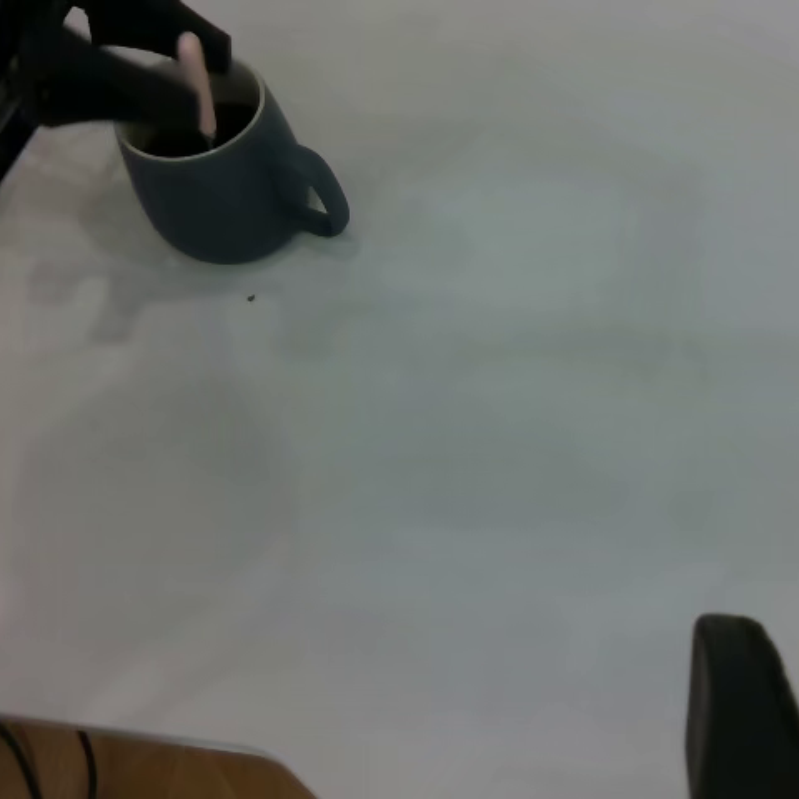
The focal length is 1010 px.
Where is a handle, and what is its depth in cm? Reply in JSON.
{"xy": [298, 167], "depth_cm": 48.4}
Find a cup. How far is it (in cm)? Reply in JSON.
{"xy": [225, 203], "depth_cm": 48.1}
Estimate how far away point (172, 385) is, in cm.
49.4
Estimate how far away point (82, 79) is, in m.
0.38
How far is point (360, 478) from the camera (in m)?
0.47
